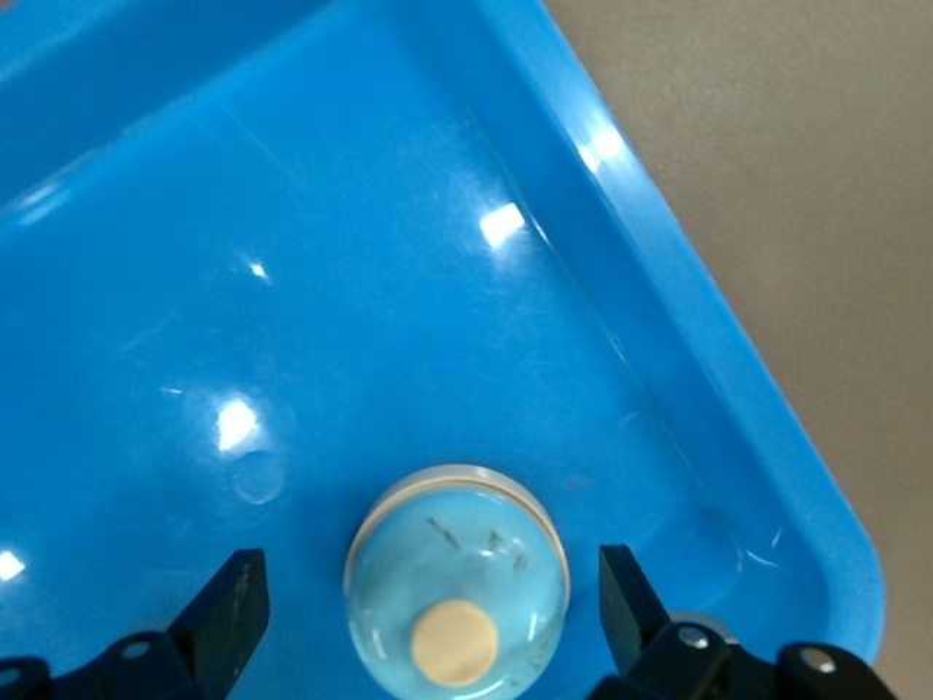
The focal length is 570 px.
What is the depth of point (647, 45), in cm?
17.5
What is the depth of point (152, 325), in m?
0.173
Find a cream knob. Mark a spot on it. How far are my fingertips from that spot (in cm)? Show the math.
Where the fingertips would meet: at (432, 557), depth ~ 16.4 cm
Cream knob: at (455, 645), depth ~ 13.7 cm
Forward = object depth - fingertip depth = 13.7 - 16.4 = -2.7 cm
Right of the fingertips ~ 0.7 cm
Down from the fingertips ~ 1.2 cm
Straight-line distance = sqrt(forward**2 + right**2 + down**2) = sqrt((-2.7)**2 + 0.7**2 + 1.2**2) = 3.0 cm
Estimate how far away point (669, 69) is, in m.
0.175
